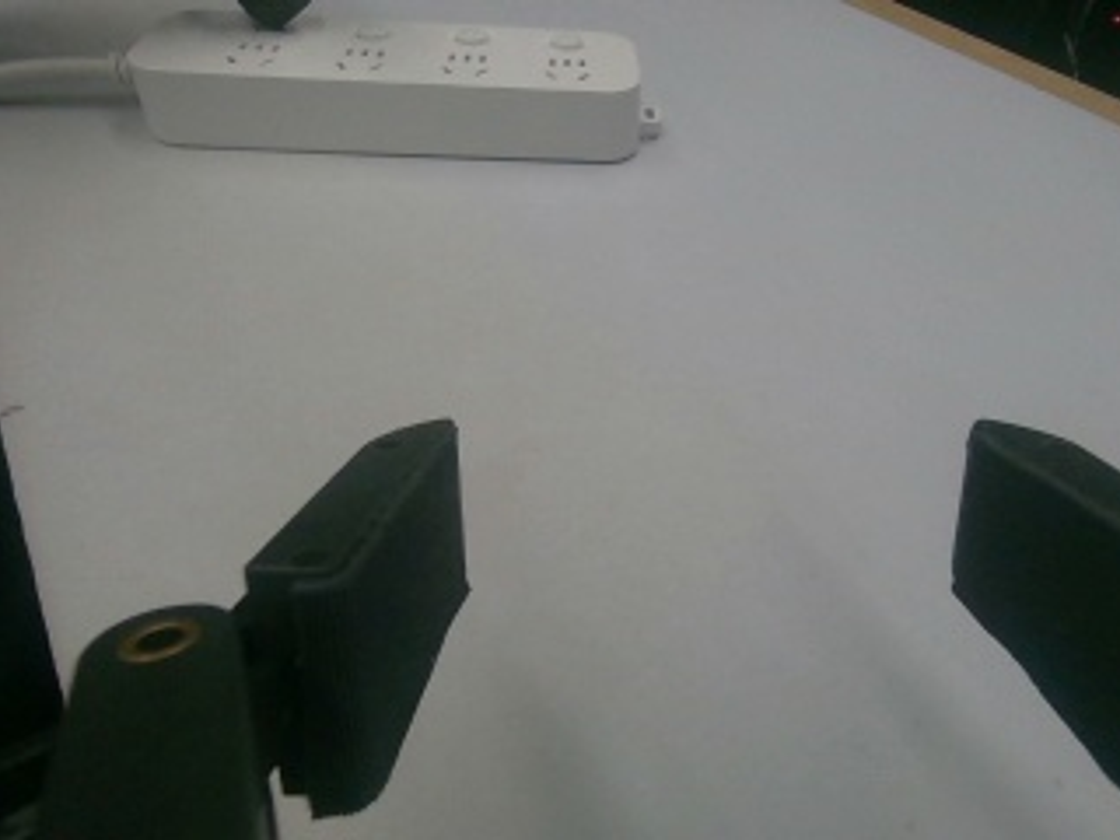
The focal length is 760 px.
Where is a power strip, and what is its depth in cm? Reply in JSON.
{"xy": [330, 85], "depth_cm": 29.5}
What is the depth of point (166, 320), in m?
0.232
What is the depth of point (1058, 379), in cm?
25.5
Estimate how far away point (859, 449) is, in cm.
22.2
